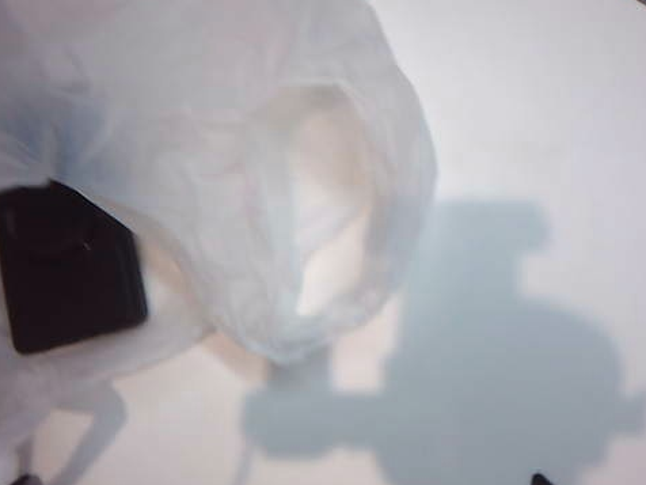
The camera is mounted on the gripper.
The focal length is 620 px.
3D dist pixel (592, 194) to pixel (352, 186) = 13 cm.
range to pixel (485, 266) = 32 cm.
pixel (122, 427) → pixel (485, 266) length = 21 cm.
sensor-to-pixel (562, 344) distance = 31 cm.
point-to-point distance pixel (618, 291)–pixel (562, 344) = 4 cm.
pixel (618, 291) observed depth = 31 cm.
